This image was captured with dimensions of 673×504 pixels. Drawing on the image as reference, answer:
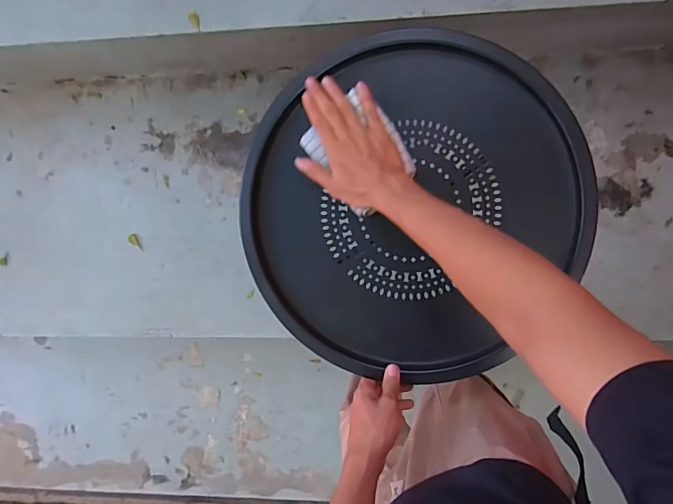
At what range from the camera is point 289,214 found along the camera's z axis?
56.4 cm

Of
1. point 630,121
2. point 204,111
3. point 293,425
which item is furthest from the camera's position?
point 293,425

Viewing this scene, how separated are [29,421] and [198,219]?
1084 mm

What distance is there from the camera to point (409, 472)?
51.3 cm

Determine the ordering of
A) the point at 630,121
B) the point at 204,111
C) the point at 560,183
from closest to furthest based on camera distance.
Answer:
1. the point at 560,183
2. the point at 630,121
3. the point at 204,111

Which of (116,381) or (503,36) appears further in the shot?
(116,381)

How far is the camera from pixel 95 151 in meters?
1.144

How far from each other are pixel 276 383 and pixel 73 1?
44.67 inches

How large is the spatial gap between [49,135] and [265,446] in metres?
1.139

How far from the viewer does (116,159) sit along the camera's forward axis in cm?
113.8

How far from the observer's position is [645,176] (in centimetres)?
89.4

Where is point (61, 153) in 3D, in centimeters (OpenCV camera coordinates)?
(-72.1, -26.1, 116.2)

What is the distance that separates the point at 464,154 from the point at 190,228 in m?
0.808

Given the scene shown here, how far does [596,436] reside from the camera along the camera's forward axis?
0.751 feet

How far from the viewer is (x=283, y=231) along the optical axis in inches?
22.33

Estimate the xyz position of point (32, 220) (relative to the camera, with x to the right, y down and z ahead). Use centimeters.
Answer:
(-81.6, -8.6, 119.4)

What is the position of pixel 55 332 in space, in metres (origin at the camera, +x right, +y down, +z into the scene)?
(-0.758, 0.218, 1.195)

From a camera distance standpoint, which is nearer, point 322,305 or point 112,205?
point 322,305

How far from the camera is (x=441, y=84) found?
0.538 metres

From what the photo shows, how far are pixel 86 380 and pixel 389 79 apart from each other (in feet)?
5.029

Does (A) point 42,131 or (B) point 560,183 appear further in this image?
(A) point 42,131

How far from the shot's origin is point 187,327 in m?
1.118

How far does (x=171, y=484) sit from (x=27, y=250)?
901 mm
